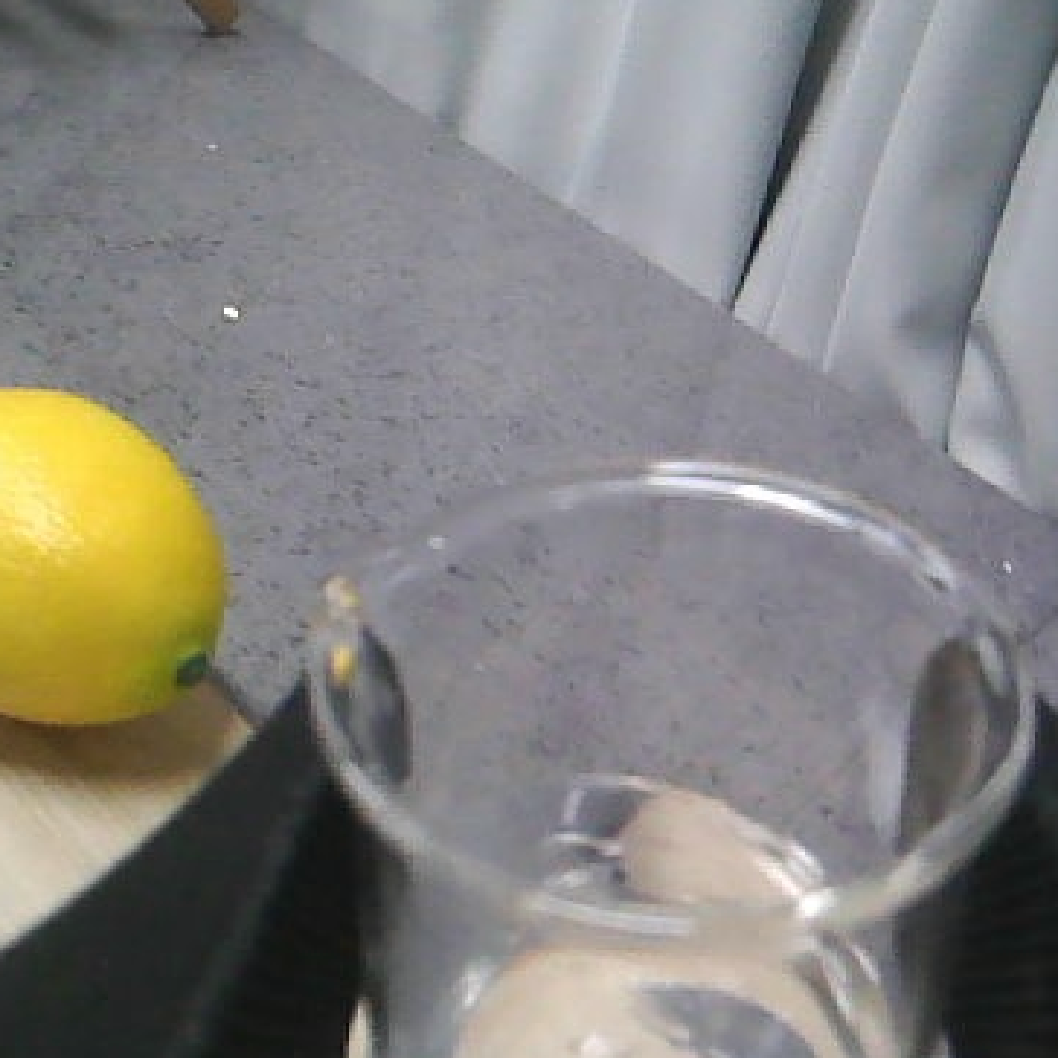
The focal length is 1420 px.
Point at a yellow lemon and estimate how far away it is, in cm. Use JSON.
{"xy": [36, 553], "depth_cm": 28.1}
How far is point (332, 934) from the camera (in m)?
0.094
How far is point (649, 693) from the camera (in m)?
0.127
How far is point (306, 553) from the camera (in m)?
0.418
